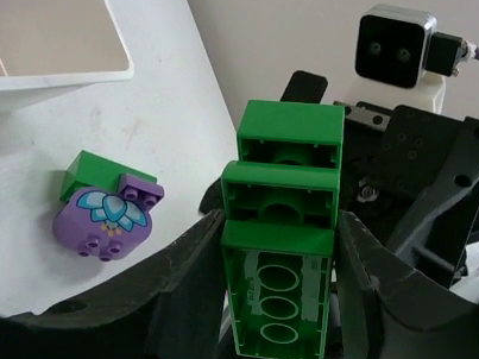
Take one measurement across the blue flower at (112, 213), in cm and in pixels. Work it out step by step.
Real span: about 4.8 cm
Endpoints: (79, 200), (142, 226)
Span in pixels = sqrt((142 - 79)^2 + (226 - 200)^2) = 68 px
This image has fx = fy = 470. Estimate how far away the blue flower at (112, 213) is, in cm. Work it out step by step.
Depth = focal length * real span / span in pixels = 470 * 4.8 / 68 = 33.2 cm
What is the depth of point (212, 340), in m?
0.114
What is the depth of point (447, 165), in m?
0.225
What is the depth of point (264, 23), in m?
0.770
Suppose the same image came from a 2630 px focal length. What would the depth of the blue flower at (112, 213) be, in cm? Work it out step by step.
Depth = focal length * real span / span in pixels = 2630 * 4.8 / 68 = 185.6 cm
